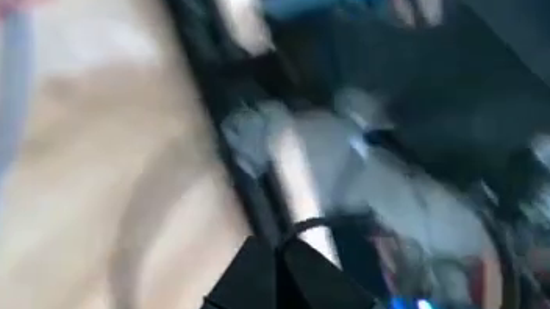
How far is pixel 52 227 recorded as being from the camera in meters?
0.312

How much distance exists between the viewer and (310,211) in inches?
27.40

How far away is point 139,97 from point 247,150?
13.8 cm

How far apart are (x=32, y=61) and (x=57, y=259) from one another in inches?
5.08

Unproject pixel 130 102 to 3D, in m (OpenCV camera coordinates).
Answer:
(-0.115, -0.042, 0.396)

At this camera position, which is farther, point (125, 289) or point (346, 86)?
point (346, 86)

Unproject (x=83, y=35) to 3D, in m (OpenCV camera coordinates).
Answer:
(-0.138, -0.086, 0.357)

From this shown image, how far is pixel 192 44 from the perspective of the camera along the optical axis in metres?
0.466

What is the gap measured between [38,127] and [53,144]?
0.052 feet

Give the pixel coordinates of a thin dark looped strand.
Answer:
(314,222)

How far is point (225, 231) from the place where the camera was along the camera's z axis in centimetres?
50.3

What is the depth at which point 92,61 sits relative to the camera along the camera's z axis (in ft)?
1.193

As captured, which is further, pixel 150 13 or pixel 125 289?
pixel 150 13

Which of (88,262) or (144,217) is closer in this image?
(88,262)

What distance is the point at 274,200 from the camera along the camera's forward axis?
0.569 metres

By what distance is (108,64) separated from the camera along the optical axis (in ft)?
1.237

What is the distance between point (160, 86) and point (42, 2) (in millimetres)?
126

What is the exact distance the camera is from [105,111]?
369 millimetres
